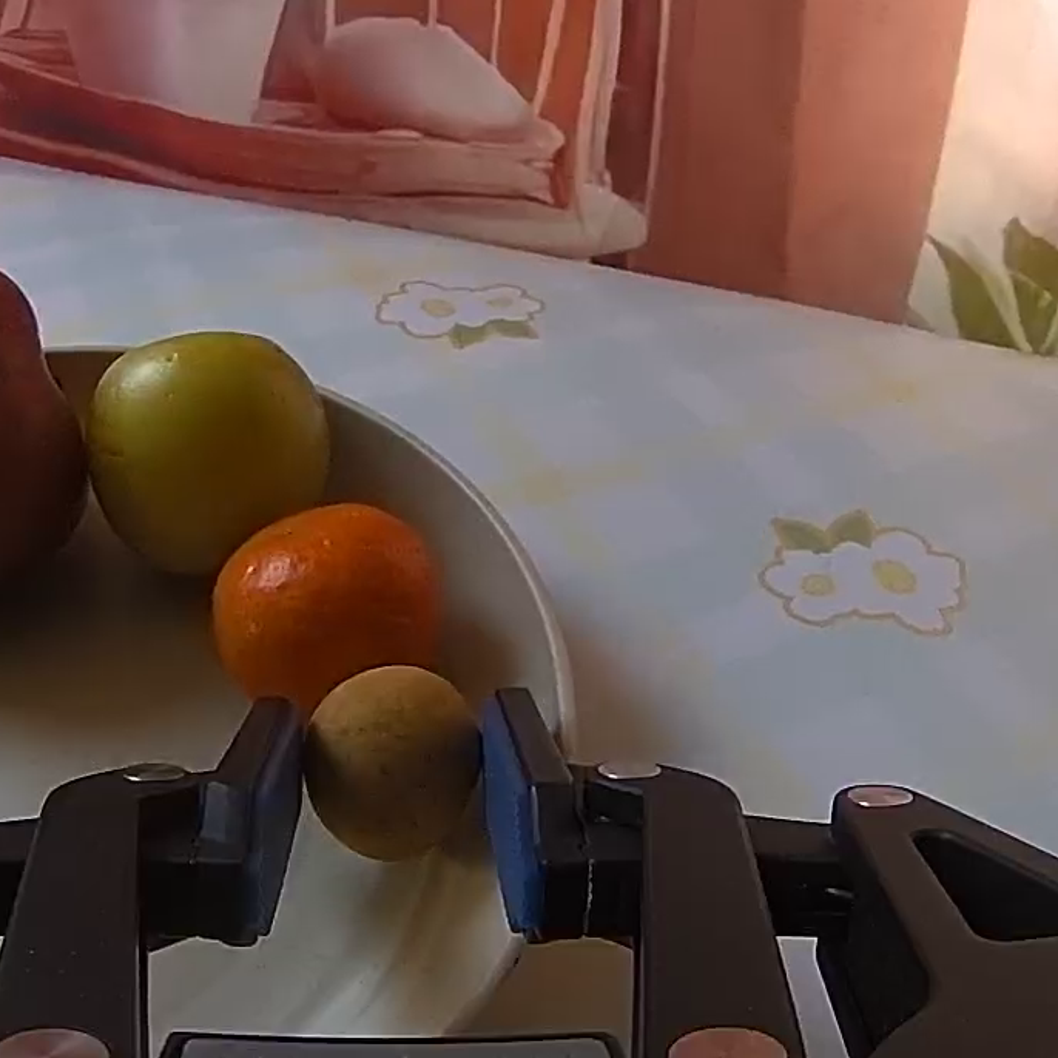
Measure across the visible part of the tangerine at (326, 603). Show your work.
Actual size ≈ 3.7 cm
Endpoints: (216, 646), (432, 563)
Size in the image = √((432 − 216)² + (646 − 563)²) = 231 px
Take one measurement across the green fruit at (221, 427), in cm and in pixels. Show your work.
Actual size ≈ 4.5 cm
Endpoints: (102, 508), (303, 372)
Size in the image = √((303 − 102)² + (508 − 372)²) = 243 px
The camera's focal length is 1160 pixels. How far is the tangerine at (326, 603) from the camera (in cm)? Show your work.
Distance from the camera = focal length × actual size ÷ size in the image = 1160 × 3.7 ÷ 231 = 18.6 cm
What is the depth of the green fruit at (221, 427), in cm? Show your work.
Distance from the camera = focal length × actual size ÷ size in the image = 1160 × 4.5 ÷ 243 = 21.5 cm
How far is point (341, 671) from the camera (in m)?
0.17
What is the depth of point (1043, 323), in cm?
40.2
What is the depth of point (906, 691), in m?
0.20
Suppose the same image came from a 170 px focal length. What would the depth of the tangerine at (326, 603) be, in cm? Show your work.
Distance from the camera = focal length × actual size ÷ size in the image = 170 × 3.7 ÷ 231 = 2.7 cm
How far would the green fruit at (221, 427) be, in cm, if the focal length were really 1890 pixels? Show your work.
Distance from the camera = focal length × actual size ÷ size in the image = 1890 × 4.5 ÷ 243 = 35.0 cm
